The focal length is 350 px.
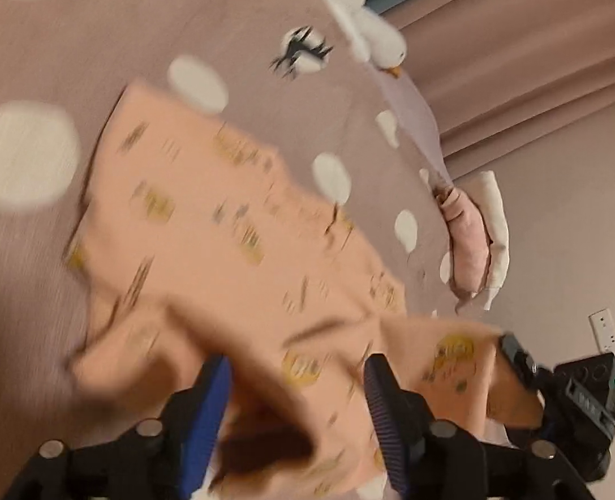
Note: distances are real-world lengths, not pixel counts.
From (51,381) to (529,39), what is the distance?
1.569m

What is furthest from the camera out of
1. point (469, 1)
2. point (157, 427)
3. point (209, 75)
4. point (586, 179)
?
point (586, 179)

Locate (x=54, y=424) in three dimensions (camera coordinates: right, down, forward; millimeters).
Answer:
(-103, 69, 99)

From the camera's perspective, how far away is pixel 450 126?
1.349 meters

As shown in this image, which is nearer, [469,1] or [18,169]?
[18,169]

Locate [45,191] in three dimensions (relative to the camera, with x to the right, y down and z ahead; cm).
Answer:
(-13.2, -3.2, 13.7)

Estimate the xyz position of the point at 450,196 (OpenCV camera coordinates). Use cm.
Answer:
(27.7, -10.6, 63.0)

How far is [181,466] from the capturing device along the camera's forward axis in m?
0.064

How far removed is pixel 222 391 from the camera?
4.21 inches

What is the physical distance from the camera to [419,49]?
1.073 meters

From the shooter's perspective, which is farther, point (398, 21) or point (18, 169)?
point (398, 21)

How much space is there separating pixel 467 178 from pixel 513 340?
149.0 cm

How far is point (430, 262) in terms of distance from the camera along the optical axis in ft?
2.038

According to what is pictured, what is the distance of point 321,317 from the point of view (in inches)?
11.09

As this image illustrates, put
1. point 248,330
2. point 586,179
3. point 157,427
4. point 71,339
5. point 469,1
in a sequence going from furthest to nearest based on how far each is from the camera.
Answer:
point 586,179 > point 469,1 > point 248,330 > point 71,339 > point 157,427

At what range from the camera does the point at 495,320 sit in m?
1.141

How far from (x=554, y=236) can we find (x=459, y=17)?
0.908 metres

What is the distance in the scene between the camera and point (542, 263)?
1125mm

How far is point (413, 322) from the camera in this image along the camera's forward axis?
0.272 m

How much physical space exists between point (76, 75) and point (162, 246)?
0.141m

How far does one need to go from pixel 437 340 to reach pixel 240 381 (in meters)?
0.164

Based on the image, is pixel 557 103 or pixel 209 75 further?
pixel 557 103

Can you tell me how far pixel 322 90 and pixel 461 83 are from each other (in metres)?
1.072
